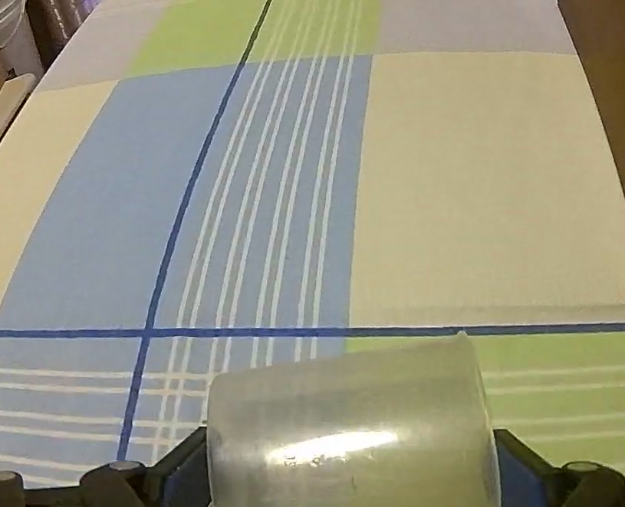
- distance camera to pixel 344,320: 19.4 cm
- pixel 44,266-pixel 14,74 closer to camera: pixel 44,266
- estimated depth of pixel 35,414: 18.5 cm
- pixel 469,179 camera depth: 23.0 cm
- depth separation pixel 416,322 to pixel 146,146: 8.2 cm
- d(pixel 146,146, pixel 469,179): 15.4 cm
- distance pixel 35,414 to pixel 44,266: 7.1 cm
